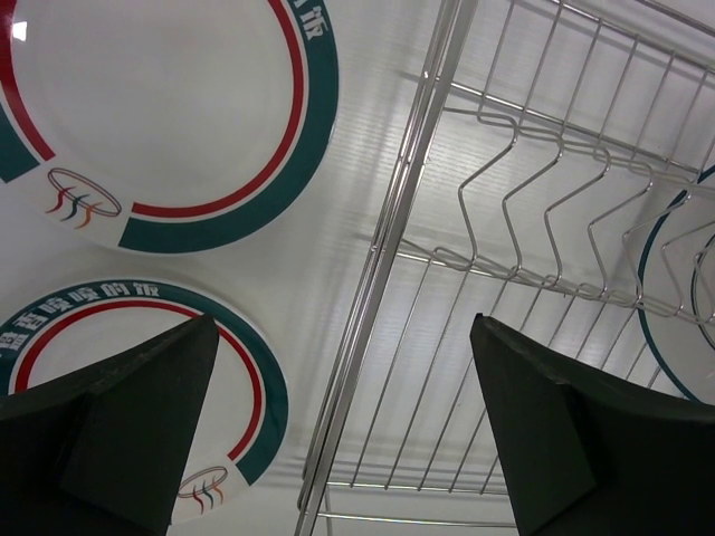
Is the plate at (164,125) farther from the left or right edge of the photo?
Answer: right
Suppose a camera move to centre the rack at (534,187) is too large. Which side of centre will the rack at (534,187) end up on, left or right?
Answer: left
